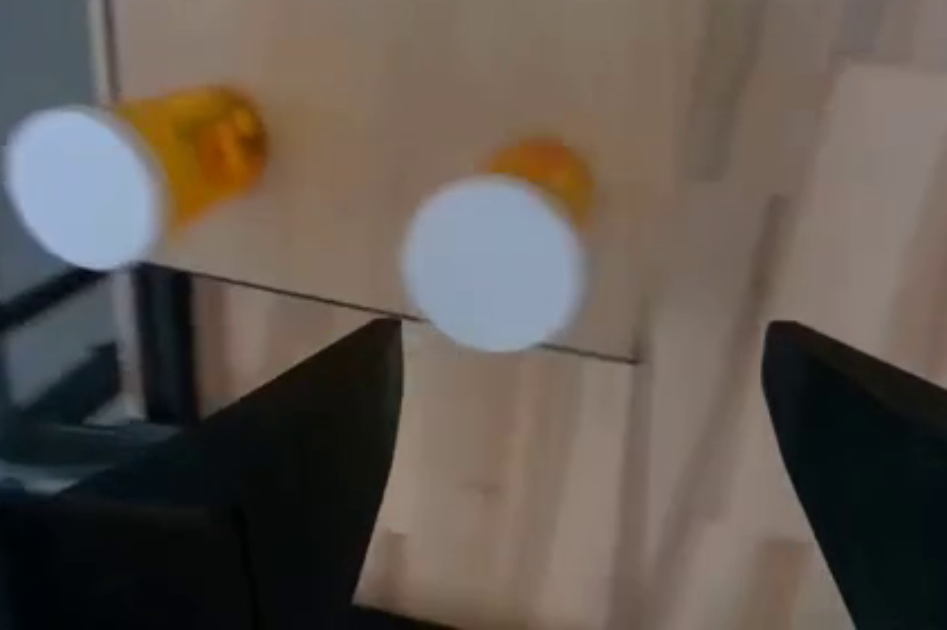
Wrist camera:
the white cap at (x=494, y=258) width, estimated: 44 millimeters
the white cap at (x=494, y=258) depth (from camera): 173 millimeters
